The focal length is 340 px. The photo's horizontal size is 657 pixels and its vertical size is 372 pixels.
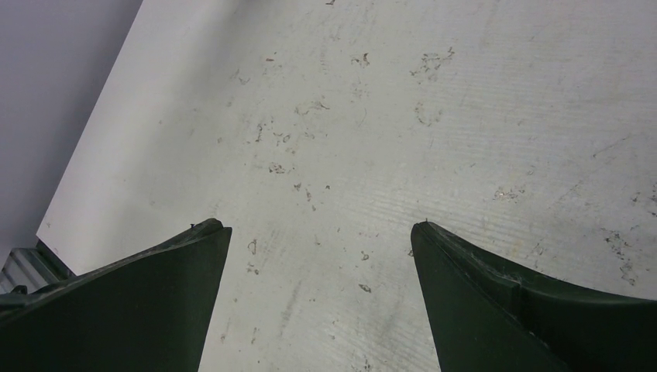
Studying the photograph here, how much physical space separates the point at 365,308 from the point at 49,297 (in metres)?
0.218

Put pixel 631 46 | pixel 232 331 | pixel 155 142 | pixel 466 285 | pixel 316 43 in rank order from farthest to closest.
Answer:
pixel 155 142, pixel 316 43, pixel 232 331, pixel 631 46, pixel 466 285

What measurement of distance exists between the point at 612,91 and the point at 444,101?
0.343 ft

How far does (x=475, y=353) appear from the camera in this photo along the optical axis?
89mm

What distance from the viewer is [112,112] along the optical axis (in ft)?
1.816

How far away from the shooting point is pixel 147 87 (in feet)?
1.698

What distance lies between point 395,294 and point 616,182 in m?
0.154

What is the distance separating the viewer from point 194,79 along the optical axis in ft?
1.502

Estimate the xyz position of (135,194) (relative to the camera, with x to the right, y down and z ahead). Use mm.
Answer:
(-258, 13, 452)

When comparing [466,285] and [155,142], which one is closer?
[466,285]

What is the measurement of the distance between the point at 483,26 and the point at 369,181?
0.507ft

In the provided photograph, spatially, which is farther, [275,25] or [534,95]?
[275,25]

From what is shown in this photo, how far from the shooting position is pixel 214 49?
453 mm

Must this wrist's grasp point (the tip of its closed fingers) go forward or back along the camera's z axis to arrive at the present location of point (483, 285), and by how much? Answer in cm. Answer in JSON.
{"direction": "back", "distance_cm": 6.5}

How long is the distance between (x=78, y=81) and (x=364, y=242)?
2.054 ft

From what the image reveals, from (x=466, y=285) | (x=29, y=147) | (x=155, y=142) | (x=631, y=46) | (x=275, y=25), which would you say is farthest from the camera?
(x=29, y=147)

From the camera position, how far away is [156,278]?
88 mm

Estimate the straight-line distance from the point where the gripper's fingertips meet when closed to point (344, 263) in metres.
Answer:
0.131

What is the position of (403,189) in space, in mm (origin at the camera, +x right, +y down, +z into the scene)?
(60, 3, 264)

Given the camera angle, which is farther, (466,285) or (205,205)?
(205,205)

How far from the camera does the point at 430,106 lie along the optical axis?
27.2 centimetres

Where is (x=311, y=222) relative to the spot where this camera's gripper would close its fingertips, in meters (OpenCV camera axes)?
(-0.010, 0.014, 0.149)

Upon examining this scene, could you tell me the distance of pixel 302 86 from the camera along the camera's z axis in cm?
35.1

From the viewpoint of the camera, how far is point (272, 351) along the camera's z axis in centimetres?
28.1

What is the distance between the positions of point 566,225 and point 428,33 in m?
0.190

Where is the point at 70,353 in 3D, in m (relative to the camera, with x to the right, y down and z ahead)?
(-0.046, 0.030, 0.059)

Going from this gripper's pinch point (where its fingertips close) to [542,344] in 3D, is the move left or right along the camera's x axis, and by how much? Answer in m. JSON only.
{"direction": "right", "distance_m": 0.043}
